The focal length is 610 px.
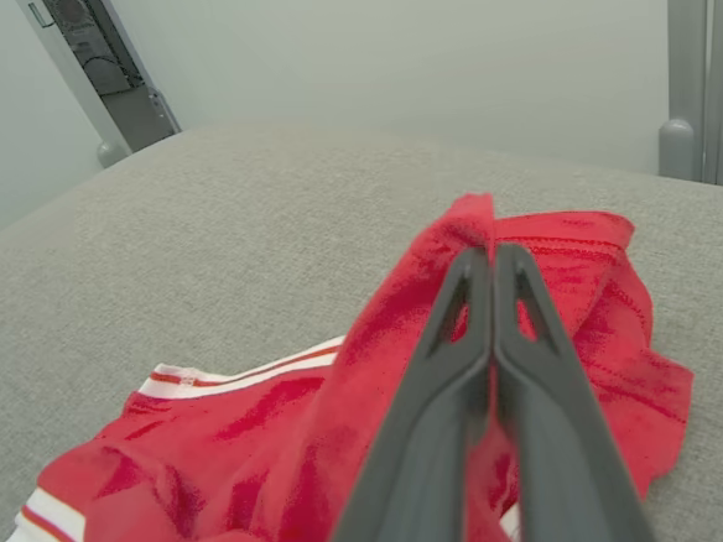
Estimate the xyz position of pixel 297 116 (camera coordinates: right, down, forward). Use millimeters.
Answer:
(-102, -254, 1029)

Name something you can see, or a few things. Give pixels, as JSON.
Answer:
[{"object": "red cloth", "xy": [603, 326]}]

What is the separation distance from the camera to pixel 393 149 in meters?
0.480

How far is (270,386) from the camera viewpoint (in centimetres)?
27.6

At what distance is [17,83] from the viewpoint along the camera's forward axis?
3.043ft

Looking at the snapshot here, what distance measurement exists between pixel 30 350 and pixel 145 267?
0.078 m

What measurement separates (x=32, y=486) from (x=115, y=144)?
83.1 centimetres

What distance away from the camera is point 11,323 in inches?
17.03

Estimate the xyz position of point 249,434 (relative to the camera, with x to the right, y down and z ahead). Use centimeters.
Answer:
(-4.3, 6.6, 26.5)

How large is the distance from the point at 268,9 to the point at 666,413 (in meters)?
0.856

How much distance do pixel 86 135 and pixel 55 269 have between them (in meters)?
0.619

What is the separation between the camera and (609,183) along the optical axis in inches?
14.68

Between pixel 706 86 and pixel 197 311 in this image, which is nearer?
pixel 197 311

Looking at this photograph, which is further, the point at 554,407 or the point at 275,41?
the point at 275,41

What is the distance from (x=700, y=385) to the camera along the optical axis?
23.1 centimetres

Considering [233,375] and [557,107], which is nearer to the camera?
[233,375]

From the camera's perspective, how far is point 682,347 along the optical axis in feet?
0.811

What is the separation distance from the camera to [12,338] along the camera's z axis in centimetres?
41.6
